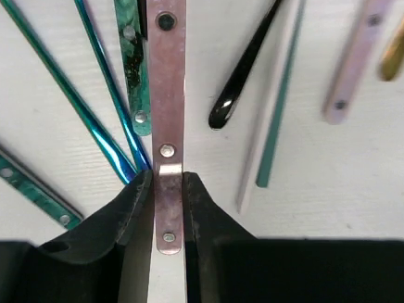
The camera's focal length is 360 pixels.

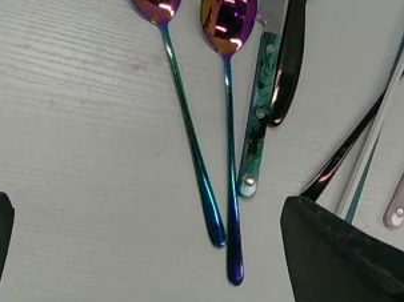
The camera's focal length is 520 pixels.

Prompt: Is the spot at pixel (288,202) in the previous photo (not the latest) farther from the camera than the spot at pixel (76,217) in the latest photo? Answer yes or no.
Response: no

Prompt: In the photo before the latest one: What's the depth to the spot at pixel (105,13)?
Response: 19.0 centimeters

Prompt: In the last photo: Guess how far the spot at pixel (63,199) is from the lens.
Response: 32.6 centimeters

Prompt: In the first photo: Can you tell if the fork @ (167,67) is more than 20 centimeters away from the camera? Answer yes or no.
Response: no

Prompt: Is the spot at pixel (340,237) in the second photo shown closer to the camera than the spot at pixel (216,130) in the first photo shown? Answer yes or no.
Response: yes

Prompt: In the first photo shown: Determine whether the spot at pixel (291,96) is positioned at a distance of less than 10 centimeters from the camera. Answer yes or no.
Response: no

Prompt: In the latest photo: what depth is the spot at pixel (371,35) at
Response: 38.2 centimeters

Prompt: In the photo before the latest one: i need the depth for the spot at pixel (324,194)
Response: 23.7 centimeters

